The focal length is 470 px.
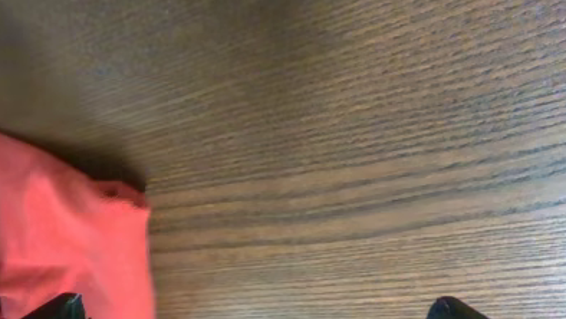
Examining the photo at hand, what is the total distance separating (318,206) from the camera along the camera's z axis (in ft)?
0.59

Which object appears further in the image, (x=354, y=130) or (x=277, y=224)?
(x=277, y=224)

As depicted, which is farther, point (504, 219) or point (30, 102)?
point (30, 102)

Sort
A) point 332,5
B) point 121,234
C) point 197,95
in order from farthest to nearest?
point 121,234
point 197,95
point 332,5

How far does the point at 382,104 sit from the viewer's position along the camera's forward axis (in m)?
0.16

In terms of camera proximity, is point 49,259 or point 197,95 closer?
point 197,95

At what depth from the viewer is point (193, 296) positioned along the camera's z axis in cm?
21.5

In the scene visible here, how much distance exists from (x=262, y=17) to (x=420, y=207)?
0.09 m

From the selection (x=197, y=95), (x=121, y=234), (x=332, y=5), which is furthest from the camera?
(x=121, y=234)

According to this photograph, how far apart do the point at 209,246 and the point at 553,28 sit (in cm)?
14.9

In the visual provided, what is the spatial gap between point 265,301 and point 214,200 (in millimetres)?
49

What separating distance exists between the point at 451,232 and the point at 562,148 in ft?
0.14

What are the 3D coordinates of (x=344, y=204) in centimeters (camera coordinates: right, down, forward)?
(2.2, 1.7, 17.5)

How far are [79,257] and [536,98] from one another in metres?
0.19

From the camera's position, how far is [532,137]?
0.482 feet

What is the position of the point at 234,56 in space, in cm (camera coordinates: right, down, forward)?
(-1.8, -3.8, 17.1)

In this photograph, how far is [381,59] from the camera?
154 millimetres

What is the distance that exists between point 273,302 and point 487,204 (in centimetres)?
9.5

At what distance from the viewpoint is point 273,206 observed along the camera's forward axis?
7.29 inches

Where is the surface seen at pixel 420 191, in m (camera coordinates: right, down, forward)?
(0.047, 0.011, 0.164)

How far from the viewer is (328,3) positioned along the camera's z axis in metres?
0.15

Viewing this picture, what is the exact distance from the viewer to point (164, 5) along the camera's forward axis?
6.85 inches

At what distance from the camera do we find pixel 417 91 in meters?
0.15
